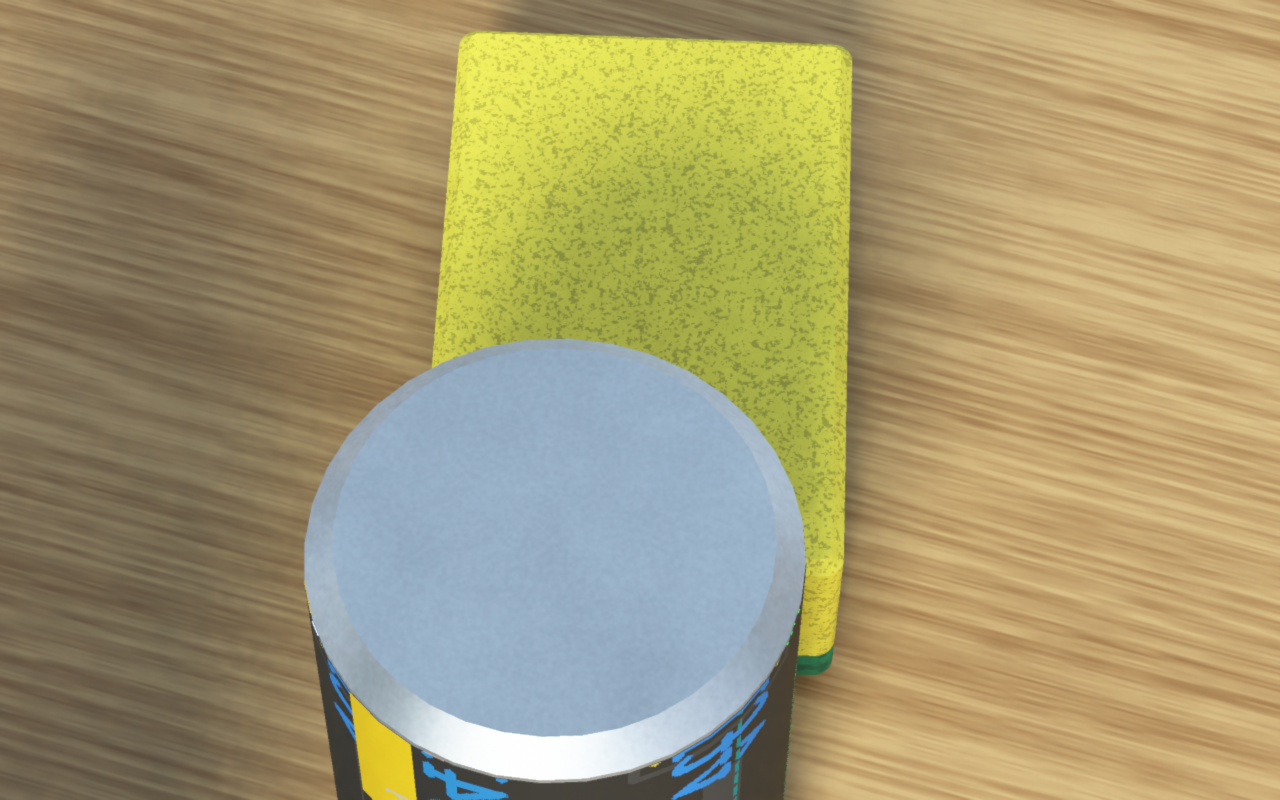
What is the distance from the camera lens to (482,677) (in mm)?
466

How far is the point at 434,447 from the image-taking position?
0.48 m

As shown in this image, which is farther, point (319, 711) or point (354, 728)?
point (319, 711)

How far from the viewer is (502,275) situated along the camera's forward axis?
59.8 cm

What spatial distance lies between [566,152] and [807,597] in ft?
0.29

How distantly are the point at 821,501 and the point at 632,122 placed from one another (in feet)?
0.26

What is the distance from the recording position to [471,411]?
48.6 centimetres

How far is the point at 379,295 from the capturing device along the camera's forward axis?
640 millimetres

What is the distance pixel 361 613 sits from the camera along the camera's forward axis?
1.543 ft

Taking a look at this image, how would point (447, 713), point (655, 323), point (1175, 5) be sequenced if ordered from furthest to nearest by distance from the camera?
point (1175, 5) > point (655, 323) > point (447, 713)

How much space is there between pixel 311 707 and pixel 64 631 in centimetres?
4.4

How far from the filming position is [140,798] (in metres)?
0.59

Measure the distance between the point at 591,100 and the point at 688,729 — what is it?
0.583ft

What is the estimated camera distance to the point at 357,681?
0.47 m

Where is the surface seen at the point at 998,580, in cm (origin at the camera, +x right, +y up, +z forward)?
(6.0, -3.0, 61.2)

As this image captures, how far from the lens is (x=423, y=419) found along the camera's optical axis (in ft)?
1.59

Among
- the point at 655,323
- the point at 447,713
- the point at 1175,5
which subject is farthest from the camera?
the point at 1175,5

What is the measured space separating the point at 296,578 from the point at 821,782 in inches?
3.73

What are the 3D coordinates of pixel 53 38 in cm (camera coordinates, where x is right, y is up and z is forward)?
(-10.7, 6.6, 66.8)

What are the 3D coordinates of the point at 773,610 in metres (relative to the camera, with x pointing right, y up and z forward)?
(0.017, -0.027, 0.472)

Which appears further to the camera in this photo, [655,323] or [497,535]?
[655,323]
